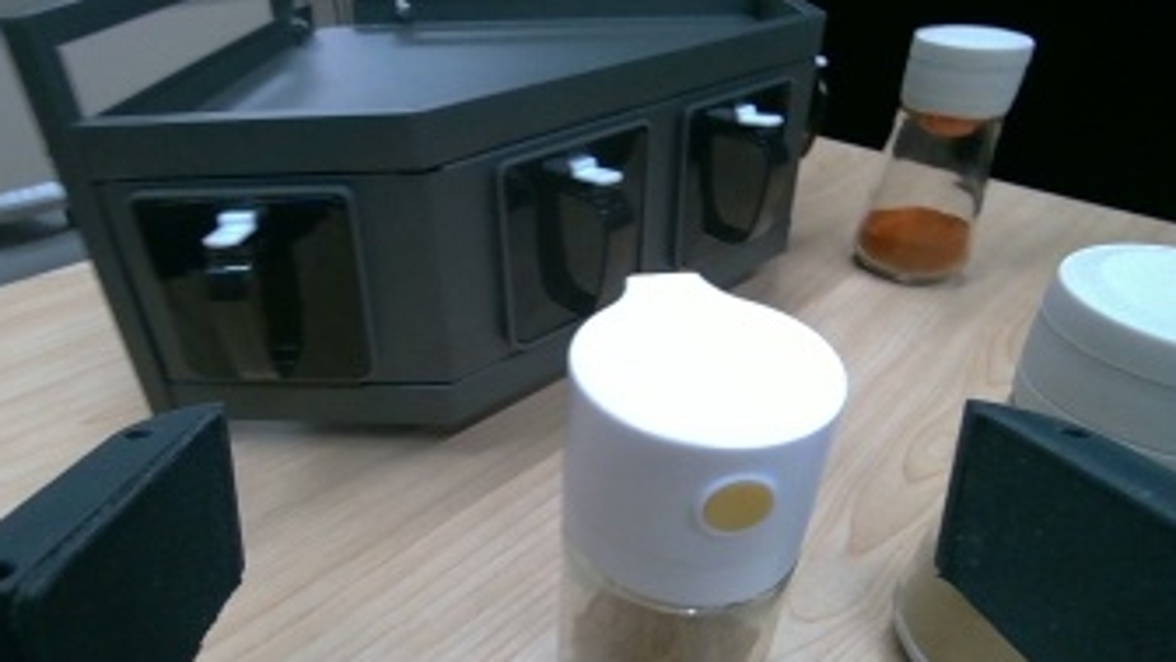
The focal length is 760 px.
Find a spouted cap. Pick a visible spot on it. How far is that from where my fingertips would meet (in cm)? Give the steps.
Where the fingertips would meet: pixel (568, 437), depth ≈ 11.4 cm
Spouted cap: pixel (691, 527), depth ≈ 17.4 cm
Forward = object depth - fingertip depth = 17.4 - 11.4 = 6.0 cm
Right of the fingertips ≈ 3.3 cm
Down from the fingertips ≈ 2.5 cm
Distance = sqrt(forward^2 + right^2 + down^2) = sqrt(6.0^2 + 3.3^2 + 2.5^2) = 7.3 cm
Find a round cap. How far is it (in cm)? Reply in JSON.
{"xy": [1146, 387], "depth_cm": 16.9}
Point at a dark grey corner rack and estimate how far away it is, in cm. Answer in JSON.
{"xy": [463, 124], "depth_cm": 28.8}
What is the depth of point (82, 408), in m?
0.392
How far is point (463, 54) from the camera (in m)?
0.431
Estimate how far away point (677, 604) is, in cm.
18.9
